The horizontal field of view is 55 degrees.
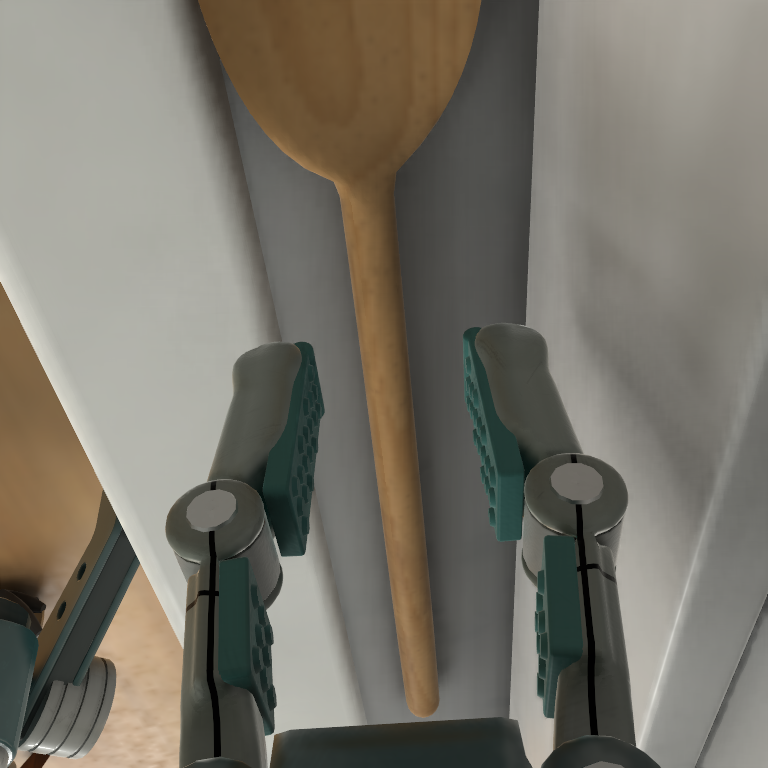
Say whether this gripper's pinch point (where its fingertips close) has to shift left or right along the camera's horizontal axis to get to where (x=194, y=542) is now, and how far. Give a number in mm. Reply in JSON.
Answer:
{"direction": "left", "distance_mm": 25}

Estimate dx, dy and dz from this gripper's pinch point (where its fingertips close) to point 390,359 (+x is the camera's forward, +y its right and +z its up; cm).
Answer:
(4.4, 0.0, 1.0)

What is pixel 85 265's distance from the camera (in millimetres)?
146

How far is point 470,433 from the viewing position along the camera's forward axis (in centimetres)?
20.1

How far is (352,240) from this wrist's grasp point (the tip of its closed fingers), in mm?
42

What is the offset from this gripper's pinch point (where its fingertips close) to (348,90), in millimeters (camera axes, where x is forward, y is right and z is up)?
(11, -8, 57)

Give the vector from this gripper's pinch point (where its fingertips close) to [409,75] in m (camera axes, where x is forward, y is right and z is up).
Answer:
(0.012, 0.003, 0.060)

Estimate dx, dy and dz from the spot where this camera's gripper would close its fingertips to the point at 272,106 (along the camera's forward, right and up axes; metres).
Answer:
(0.007, -0.021, 0.052)

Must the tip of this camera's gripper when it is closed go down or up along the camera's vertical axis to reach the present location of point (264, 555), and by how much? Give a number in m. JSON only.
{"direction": "down", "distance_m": 0.018}

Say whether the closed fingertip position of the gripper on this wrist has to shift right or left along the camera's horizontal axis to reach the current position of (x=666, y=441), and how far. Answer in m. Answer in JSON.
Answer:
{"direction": "right", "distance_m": 0.040}

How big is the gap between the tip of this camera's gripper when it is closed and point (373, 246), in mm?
40

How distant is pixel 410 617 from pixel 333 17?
172 millimetres

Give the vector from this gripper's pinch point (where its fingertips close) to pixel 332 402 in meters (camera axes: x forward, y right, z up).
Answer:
(0.065, -0.014, 0.000)

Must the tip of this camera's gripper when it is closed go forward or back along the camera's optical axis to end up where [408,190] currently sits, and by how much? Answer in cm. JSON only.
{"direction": "forward", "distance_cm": 3.3}

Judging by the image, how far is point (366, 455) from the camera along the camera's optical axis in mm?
199

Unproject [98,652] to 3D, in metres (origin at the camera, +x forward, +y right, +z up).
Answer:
(1.248, -0.484, -0.455)

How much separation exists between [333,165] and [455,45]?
0.098ft

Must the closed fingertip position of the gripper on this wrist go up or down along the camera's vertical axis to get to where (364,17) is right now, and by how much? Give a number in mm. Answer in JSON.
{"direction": "up", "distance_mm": 67}

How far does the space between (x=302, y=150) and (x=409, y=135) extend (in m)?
0.020

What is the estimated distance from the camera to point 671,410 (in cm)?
10.4
